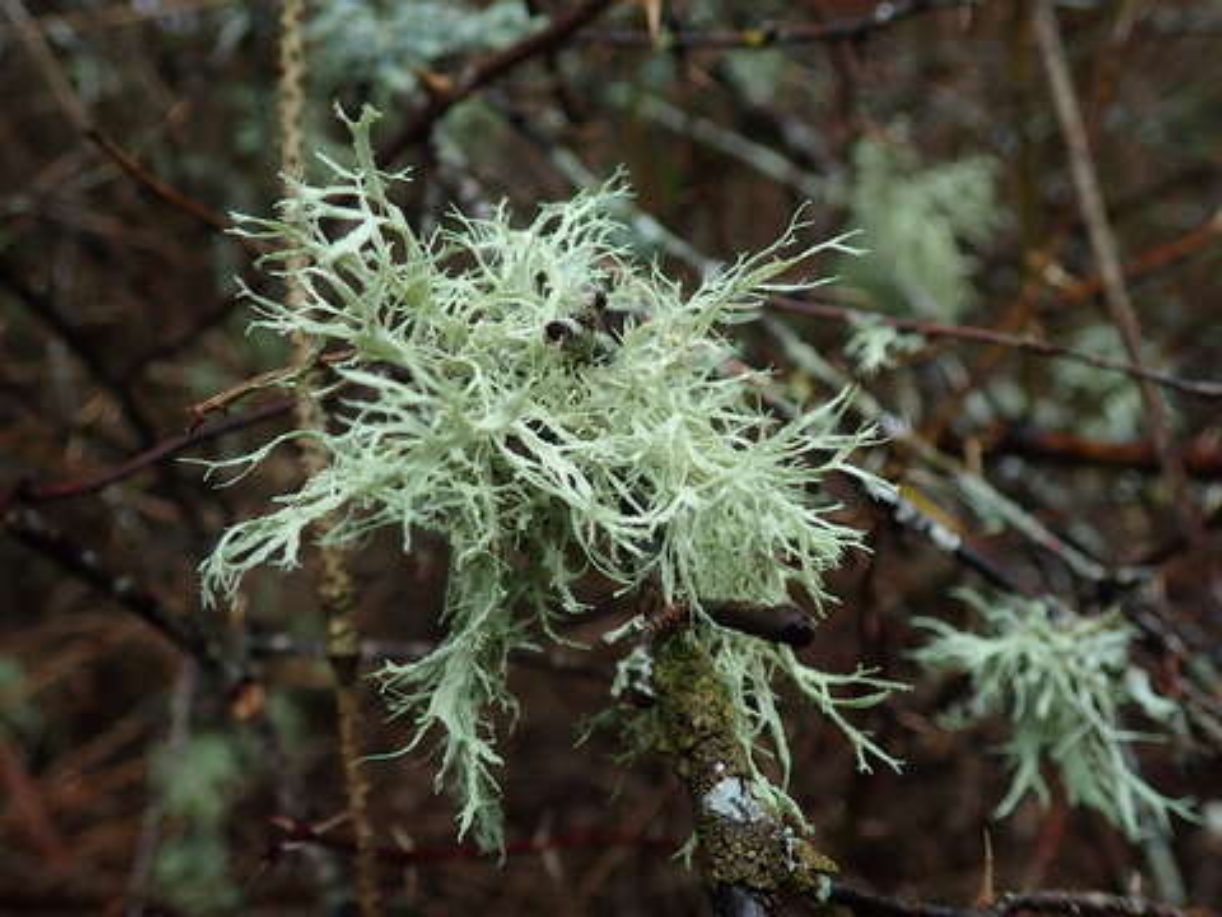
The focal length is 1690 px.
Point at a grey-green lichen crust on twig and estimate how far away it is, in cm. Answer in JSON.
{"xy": [546, 441], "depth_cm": 17.0}
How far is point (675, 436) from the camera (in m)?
0.168
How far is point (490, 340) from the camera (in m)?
0.172
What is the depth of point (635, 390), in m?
0.173
